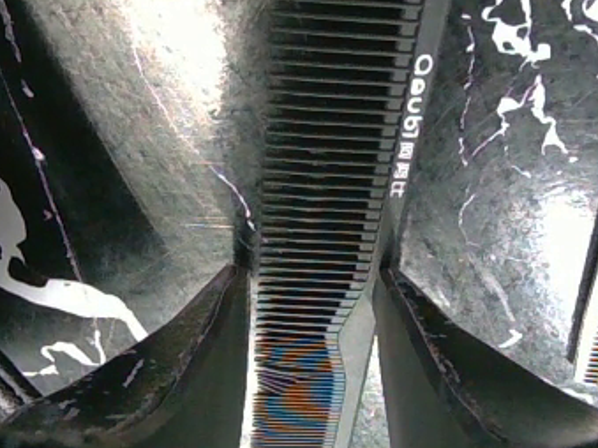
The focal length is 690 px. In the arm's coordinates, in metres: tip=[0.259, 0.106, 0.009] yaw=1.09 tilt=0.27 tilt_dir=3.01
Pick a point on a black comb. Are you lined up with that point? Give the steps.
Black comb: at (358, 2)
Spot straight below the gripper: (310, 278)
Error right in the image ≈ 0.009 m
Error up in the image ≈ 0.062 m
Image right, in the arm's axes = (cos(yaw), sin(yaw)) = (cos(1.09), sin(1.09)) = (0.462, 0.887)
Image up, in the arm's axes = (-sin(yaw), cos(yaw)) = (-0.887, 0.462)
Move = error right × image right + error up × image up = 0.009 × (0.462, 0.887) + 0.062 × (-0.887, 0.462) = (-0.051, 0.037) m
Goal = tip + move = (0.259, 0.106) + (-0.051, 0.037) = (0.208, 0.143) m
Distance to move = √((-0.051)² + 0.037²) = 0.063 m
Lined up (within 0.02 m)? 0.063 ≥ 0.02, so no
